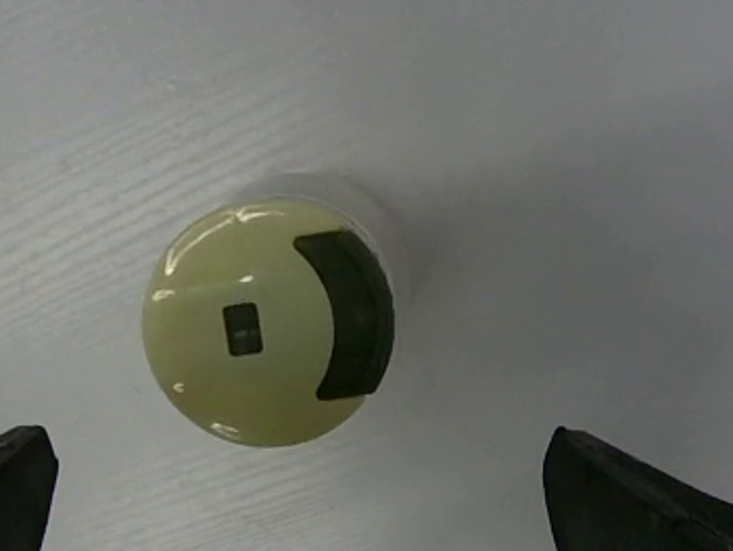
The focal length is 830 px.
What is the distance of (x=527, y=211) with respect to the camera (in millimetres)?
250

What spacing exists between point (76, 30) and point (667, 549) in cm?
21.7

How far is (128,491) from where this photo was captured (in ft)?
0.84

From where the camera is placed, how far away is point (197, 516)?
257 mm

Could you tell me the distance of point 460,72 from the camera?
9.69 inches

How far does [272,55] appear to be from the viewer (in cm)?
24.5

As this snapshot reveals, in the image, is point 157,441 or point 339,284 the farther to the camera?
point 157,441

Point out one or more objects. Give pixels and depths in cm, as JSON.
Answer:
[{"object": "yellow-green-capped jar", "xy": [266, 330], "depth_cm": 14.8}]

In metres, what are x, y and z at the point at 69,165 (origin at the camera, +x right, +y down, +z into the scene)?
(-0.091, -0.033, 0.247)

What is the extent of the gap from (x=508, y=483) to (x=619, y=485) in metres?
0.15

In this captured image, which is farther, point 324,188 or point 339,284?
point 324,188

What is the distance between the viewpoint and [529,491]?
258 mm

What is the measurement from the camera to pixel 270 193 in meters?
0.25

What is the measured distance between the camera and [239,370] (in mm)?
149

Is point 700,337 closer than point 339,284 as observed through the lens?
No

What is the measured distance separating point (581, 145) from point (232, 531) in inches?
6.29

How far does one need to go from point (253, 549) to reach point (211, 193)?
0.375 feet

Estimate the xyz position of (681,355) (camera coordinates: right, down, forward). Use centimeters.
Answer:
(9.4, 2.5, 25.5)
